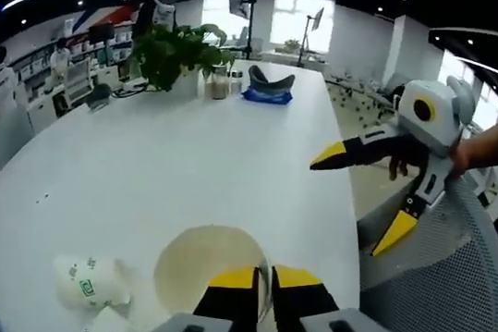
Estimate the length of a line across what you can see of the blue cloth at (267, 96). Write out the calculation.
True size: about 17.7 cm
Opposite edges: (242, 93), (291, 99)
Size in the image = sqrt((291 - 242)^2 + (99 - 93)^2) = 49 px
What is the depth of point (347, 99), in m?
3.86
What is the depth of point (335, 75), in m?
4.37
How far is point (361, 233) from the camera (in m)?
0.27
